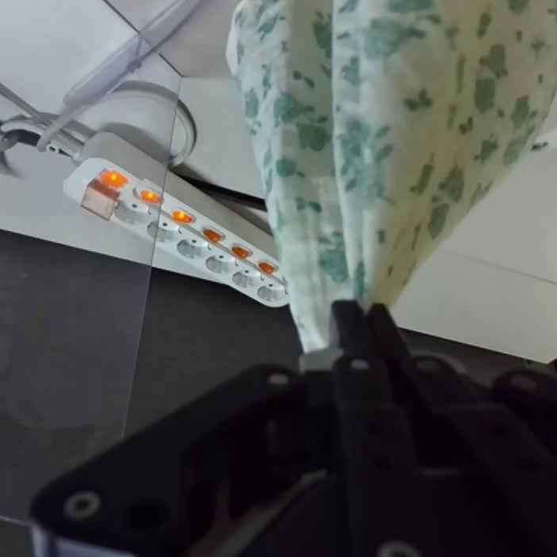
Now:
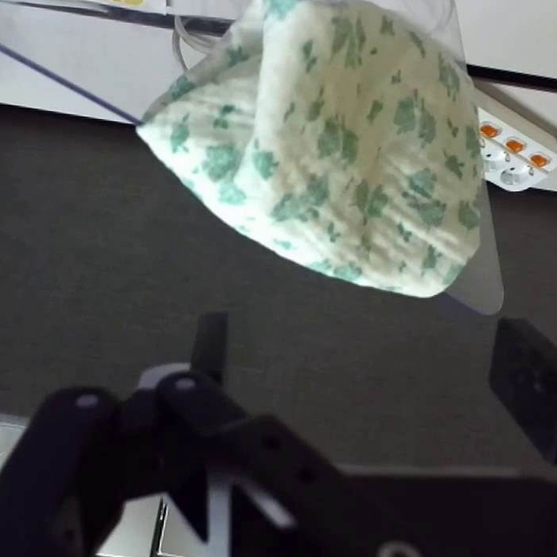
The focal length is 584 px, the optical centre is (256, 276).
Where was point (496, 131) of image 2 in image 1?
[247, 252]
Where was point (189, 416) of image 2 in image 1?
on the gripper
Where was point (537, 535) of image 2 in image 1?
on the gripper
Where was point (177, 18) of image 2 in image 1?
out of view
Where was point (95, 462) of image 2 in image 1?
on the gripper
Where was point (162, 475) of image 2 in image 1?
on the gripper
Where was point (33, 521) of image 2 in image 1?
on the gripper
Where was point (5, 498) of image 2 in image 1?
on the gripper
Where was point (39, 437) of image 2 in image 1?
on the gripper
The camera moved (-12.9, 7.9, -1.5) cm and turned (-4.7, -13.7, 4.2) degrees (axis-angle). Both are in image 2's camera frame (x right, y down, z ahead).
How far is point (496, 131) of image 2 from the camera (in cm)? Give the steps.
In image 1: (247, 252)
Lens distortion: small
With the camera's turn undone = (247, 252) rotated by (4.7, 13.7, -4.2) degrees = (386, 198)
Disparity in x = 386 - 496 = -110 px
Pixels from centre = 386 - 256 = 130 px
Depth = (focal length * move right - pixels from centre * move ahead) / disparity = (584 * (-12.9) - 130 * (-1.5)) / (-110) = (-7533.6 - (-195)) / (-110) = -7338.6 / (-110) = 66.7 cm
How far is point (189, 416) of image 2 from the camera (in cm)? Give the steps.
In image 1: it moves with the camera, so can't triangulate
Depth by eye ~ 10.8 cm
